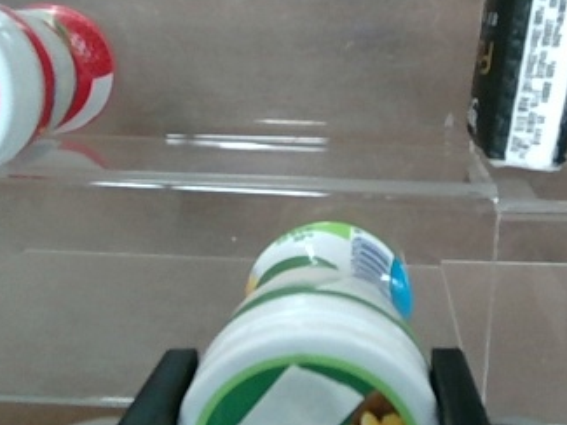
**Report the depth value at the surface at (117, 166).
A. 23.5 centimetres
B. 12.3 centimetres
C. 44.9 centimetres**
A

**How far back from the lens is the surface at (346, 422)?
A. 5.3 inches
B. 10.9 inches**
A

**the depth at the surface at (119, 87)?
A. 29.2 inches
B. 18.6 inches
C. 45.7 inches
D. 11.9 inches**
D

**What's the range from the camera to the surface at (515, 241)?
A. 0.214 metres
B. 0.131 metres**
A

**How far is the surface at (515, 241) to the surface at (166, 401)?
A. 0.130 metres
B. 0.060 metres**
A

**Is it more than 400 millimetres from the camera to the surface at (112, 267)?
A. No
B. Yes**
A

